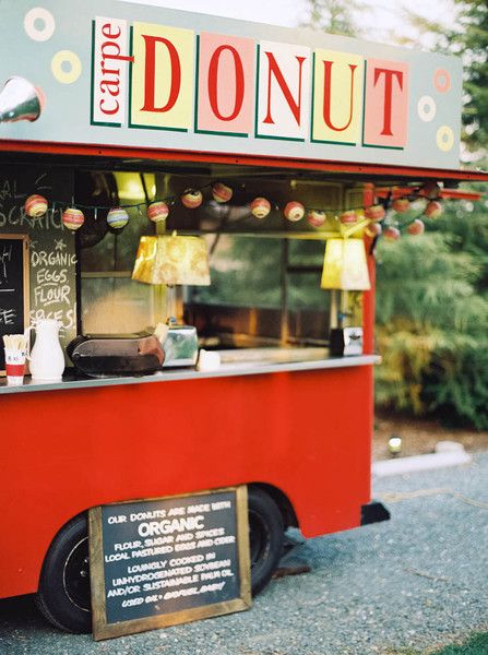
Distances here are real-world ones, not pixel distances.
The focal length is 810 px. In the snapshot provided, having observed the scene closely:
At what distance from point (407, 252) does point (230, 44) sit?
5.42 m

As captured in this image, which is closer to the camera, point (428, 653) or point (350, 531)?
point (428, 653)

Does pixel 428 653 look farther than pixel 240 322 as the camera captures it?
No

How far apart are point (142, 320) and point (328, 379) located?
1.35m

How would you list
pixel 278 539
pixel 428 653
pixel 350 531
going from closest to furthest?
1. pixel 428 653
2. pixel 278 539
3. pixel 350 531

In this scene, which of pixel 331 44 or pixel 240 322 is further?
pixel 240 322

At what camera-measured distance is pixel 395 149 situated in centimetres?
564

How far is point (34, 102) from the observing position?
13.8ft

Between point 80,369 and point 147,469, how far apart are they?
2.49ft

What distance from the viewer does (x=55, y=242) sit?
4.81 meters

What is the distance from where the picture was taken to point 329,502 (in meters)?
5.65

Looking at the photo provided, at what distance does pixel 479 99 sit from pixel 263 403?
6.84 meters

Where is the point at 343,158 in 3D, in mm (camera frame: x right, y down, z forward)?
(664, -1127, 5410)

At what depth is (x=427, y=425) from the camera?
11.2m

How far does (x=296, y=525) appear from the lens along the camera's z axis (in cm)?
559

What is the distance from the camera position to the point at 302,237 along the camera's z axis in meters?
6.04

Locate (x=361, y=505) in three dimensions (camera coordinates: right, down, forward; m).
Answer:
(0.85, 1.28, 5.82)

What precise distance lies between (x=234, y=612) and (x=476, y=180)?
3.20m

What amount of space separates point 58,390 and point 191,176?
1.71 m

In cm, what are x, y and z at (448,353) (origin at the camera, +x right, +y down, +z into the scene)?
(269, 34, 1068)

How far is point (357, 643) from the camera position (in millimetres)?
4723

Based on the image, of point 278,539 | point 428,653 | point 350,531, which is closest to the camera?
point 428,653

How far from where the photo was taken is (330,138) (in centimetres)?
536
